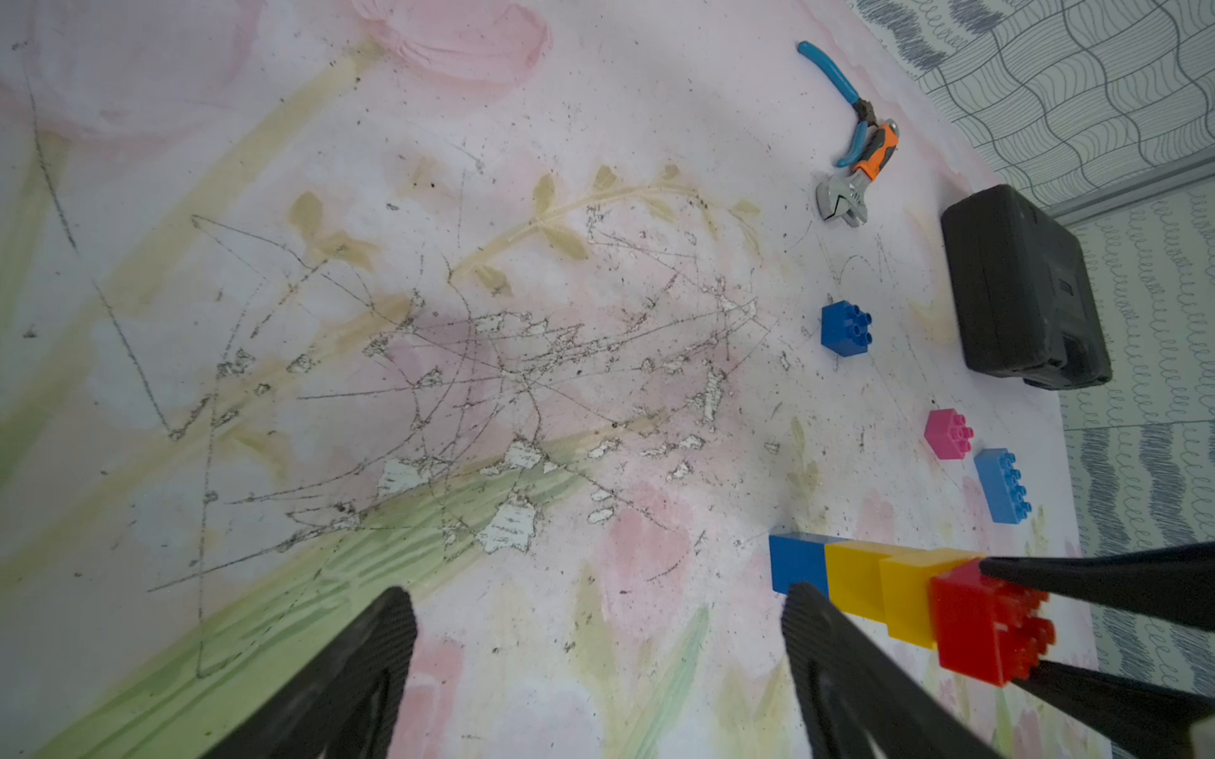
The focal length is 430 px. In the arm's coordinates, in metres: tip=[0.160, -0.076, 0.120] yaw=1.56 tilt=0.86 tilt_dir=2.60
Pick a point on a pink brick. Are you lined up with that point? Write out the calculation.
Pink brick: pixel (948, 432)
Spot straight below the gripper: (474, 548)
Gap right in the image ≈ 0.415 m
Gap up in the image ≈ 0.064 m
Image right, in the arm's axes = (cos(yaw), sin(yaw)) = (cos(1.56), sin(1.56)) = (0.011, 1.000)
Image up, in the arm's axes = (-sin(yaw), cos(yaw)) = (-1.000, 0.011)
Move = gap right × image right + gap up × image up = 0.415 × (0.011, 1.000) + 0.064 × (-1.000, 0.011) = (-0.059, 0.416) m
New position = tip + move = (0.160, -0.076) + (-0.059, 0.416) = (0.101, 0.340) m
Length of the move = √((-0.059)² + 0.416²) = 0.420 m
Lined up (within 0.02 m)? 0.420 ≥ 0.02, so no
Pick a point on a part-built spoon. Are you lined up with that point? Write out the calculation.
Part-built spoon: pixel (873, 584)
Spot straight below the gripper: (474, 548)
Gap right in the image ≈ 0.183 m
Gap up in the image ≈ -0.022 m
Image right, in the arm's axes = (cos(yaw), sin(yaw)) = (cos(1.56), sin(1.56)) = (0.011, 1.000)
Image up, in the arm's axes = (-sin(yaw), cos(yaw)) = (-1.000, 0.011)
Move = gap right × image right + gap up × image up = 0.183 × (0.011, 1.000) + (-0.022) × (-1.000, 0.011) = (0.024, 0.183) m
New position = tip + move = (0.160, -0.076) + (0.024, 0.183) = (0.184, 0.107) m
Length of the move = √(0.024² + 0.183²) = 0.185 m
Lined up (within 0.02 m)? 0.185 ≥ 0.02, so no
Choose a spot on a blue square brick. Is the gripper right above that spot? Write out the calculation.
Blue square brick: pixel (845, 329)
Spot straight below the gripper: (474, 548)
Gap right in the image ≈ 0.271 m
Gap up in the image ≈ 0.133 m
Image right, in the arm's axes = (cos(yaw), sin(yaw)) = (cos(1.56), sin(1.56)) = (0.011, 1.000)
Image up, in the arm's axes = (-sin(yaw), cos(yaw)) = (-1.000, 0.011)
Move = gap right × image right + gap up × image up = 0.271 × (0.011, 1.000) + 0.133 × (-1.000, 0.011) = (-0.130, 0.272) m
New position = tip + move = (0.160, -0.076) + (-0.130, 0.272) = (0.030, 0.196) m
Length of the move = √((-0.130)² + 0.272²) = 0.301 m
Lined up (within 0.02 m)? 0.301 ≥ 0.02, so no
